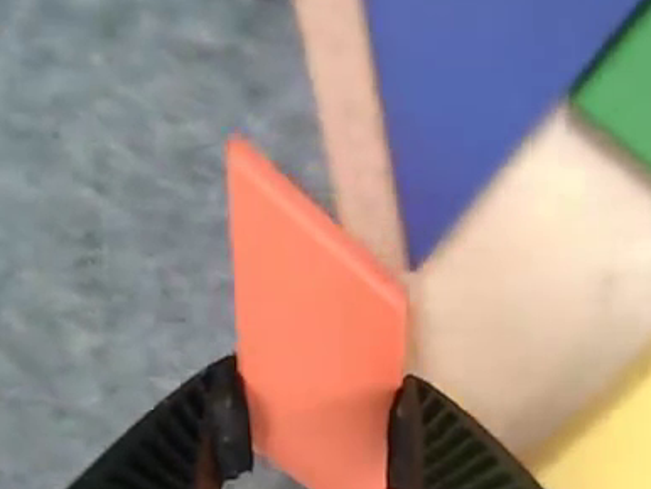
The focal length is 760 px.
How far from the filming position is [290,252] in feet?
0.39

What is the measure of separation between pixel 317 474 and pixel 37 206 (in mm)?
74

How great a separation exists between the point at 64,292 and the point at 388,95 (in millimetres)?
77

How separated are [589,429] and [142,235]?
0.09m

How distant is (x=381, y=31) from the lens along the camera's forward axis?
0.391 ft

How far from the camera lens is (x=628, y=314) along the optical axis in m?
0.13

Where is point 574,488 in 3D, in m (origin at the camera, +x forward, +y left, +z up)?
(0.141, -0.047, -0.046)

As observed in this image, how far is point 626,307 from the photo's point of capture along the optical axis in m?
0.13

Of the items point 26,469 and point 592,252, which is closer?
point 592,252

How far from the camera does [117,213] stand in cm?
14.5

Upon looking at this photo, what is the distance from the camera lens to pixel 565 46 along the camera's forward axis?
0.377ft

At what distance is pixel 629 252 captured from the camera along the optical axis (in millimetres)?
127

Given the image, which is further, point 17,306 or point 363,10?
point 17,306

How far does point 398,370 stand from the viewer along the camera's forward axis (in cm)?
12.4

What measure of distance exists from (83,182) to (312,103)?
47 mm

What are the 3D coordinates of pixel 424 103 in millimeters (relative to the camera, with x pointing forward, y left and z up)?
(122, -16, 23)

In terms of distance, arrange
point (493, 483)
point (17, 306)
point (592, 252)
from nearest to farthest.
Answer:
1. point (493, 483)
2. point (592, 252)
3. point (17, 306)
